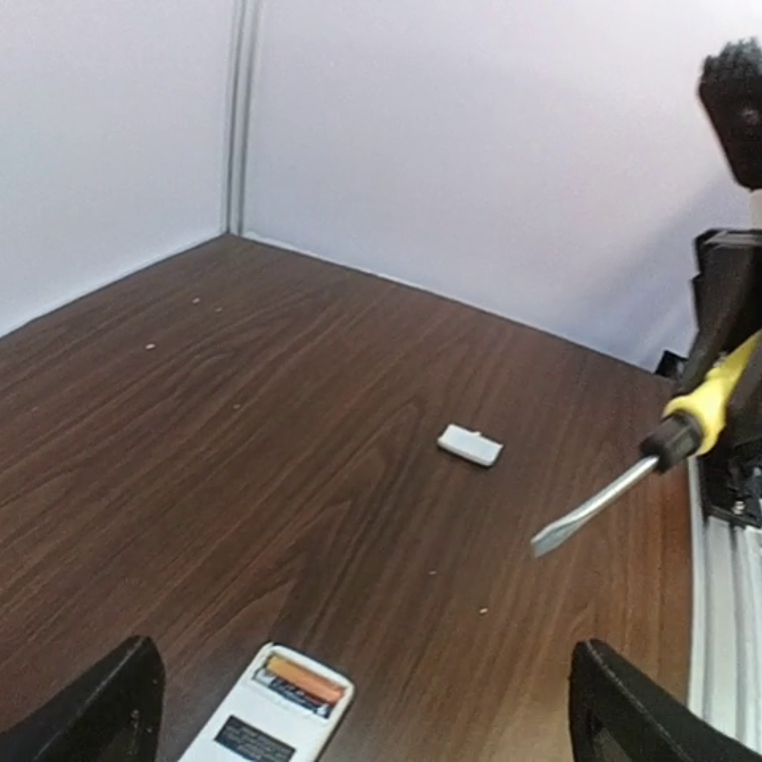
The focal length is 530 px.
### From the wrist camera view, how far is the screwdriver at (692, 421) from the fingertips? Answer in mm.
116

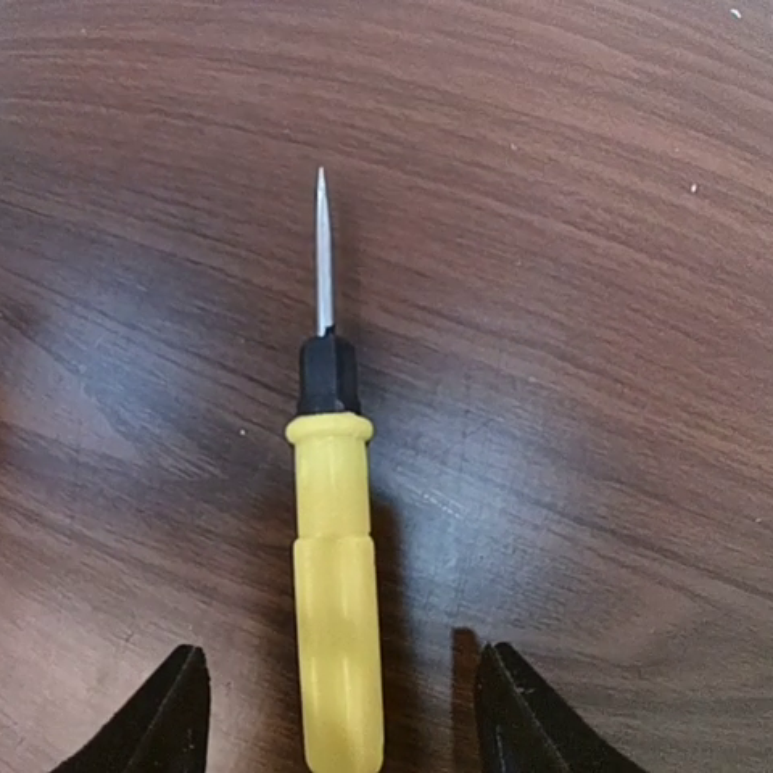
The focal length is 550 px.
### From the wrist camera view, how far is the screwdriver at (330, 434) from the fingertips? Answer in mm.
49

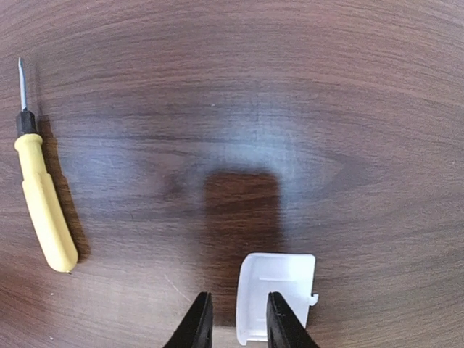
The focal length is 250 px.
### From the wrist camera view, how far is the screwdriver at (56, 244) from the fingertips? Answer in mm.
98

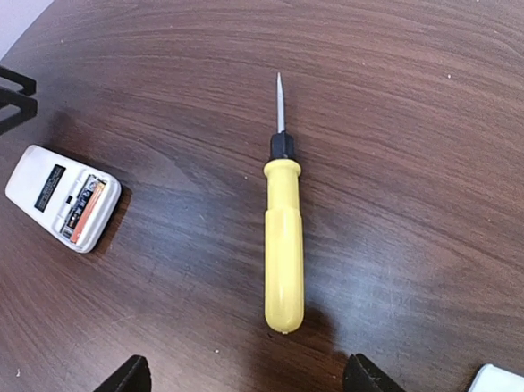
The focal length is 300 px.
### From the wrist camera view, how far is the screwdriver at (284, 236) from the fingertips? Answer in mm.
64

